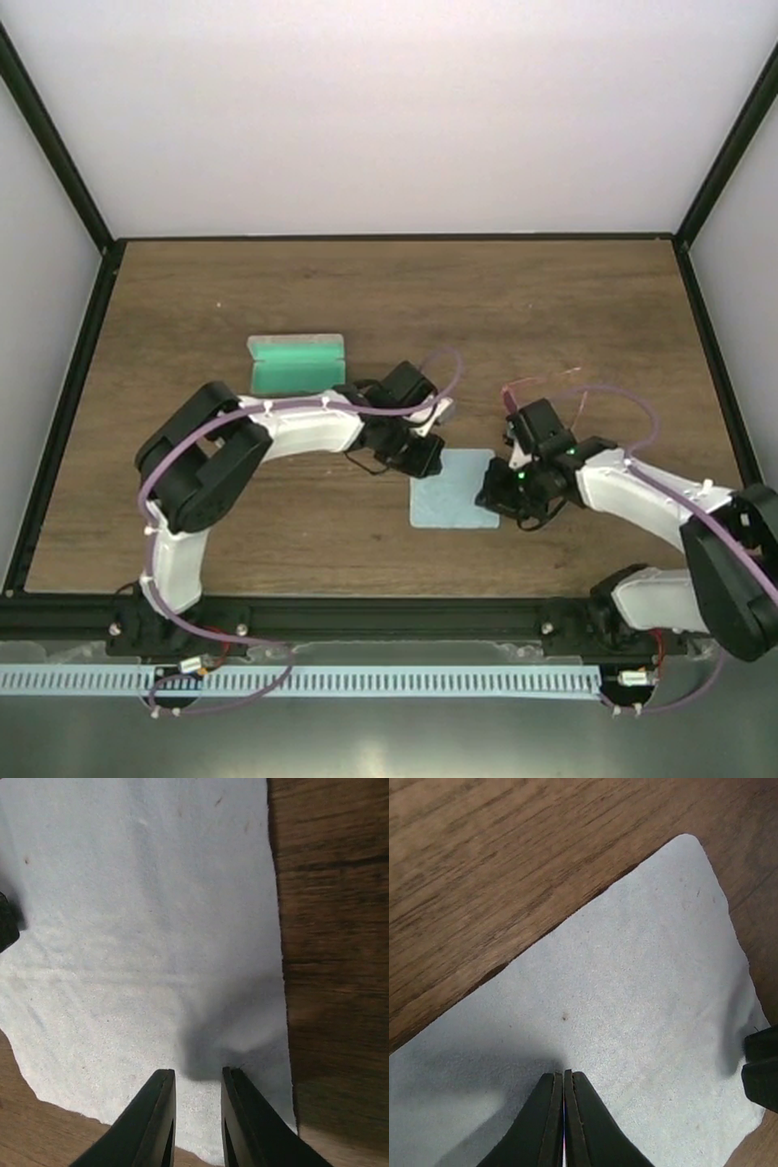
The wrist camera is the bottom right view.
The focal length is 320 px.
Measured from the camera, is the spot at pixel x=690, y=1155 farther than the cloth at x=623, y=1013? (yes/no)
Yes

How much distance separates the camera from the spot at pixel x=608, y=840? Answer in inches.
That's 3.9 inches.

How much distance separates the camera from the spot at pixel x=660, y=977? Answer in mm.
About 115 millimeters.

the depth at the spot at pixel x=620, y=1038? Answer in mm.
Roughly 109 millimeters from the viewpoint.

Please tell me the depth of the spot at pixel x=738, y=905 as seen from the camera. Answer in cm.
Roughly 13.5 centimeters.

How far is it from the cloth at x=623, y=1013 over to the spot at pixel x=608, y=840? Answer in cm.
I get 5.6 centimeters.

